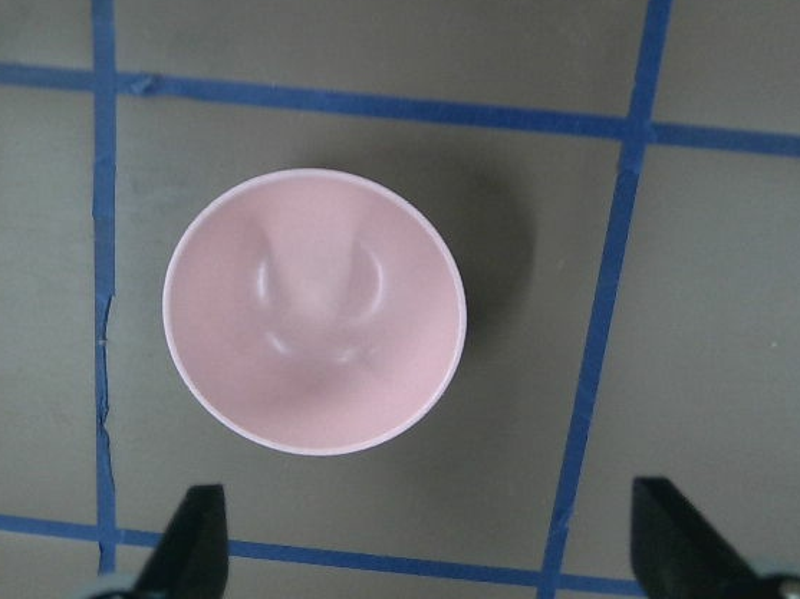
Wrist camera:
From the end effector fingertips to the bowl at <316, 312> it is 164 millimetres.
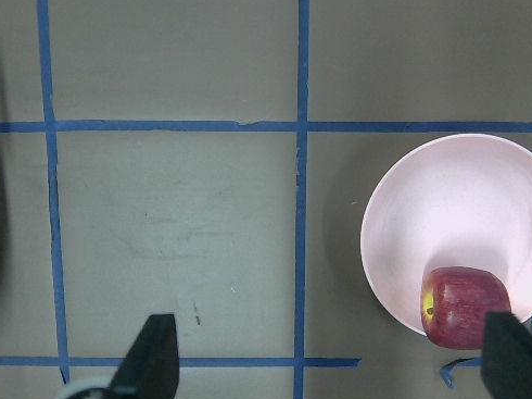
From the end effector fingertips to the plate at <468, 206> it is 371 millimetres.
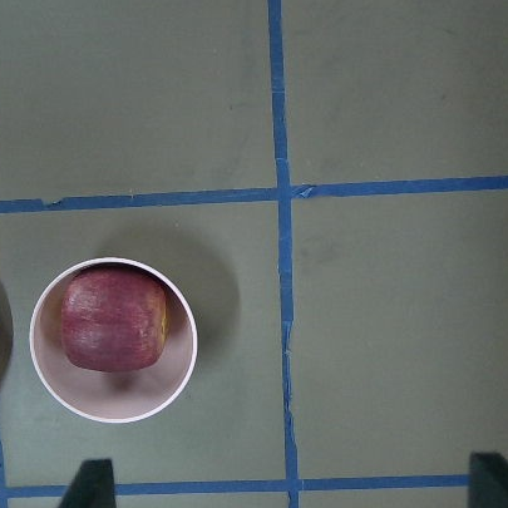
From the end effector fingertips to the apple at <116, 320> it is 261 millimetres.
